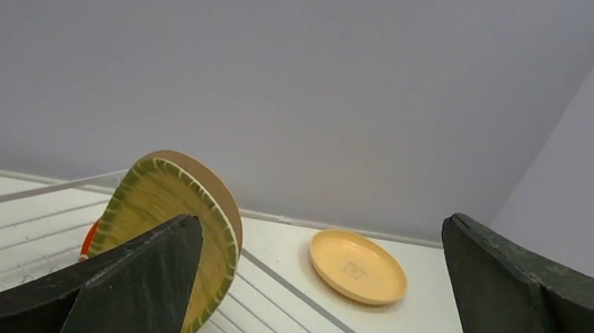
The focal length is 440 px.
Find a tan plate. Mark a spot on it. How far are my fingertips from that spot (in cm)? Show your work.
Where the fingertips would meet: pixel (321, 221), depth ~ 14.9 cm
Tan plate: pixel (354, 266), depth ~ 84.3 cm
Ahead = object depth - fingertip depth = 84.3 - 14.9 = 69.4 cm
Right of the fingertips ~ 3.5 cm
Down from the fingertips ~ 16.0 cm
Total distance = sqrt(ahead**2 + right**2 + down**2) = sqrt(69.4**2 + 3.5**2 + 16.0**2) = 71.3 cm
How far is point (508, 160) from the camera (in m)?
1.050
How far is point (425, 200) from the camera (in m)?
1.031
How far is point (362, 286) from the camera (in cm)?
79.6
